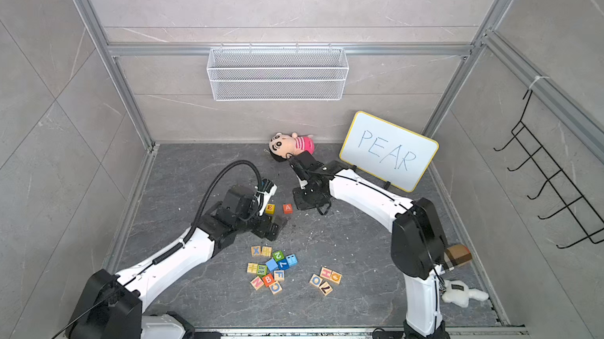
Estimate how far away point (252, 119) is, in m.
1.185
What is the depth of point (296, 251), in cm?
93.0
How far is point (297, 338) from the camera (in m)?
0.781
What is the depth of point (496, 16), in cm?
85.1
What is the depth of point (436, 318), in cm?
62.1
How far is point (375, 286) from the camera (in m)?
0.860
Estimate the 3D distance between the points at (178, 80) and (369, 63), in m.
0.678
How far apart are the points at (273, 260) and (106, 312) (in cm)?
51.3
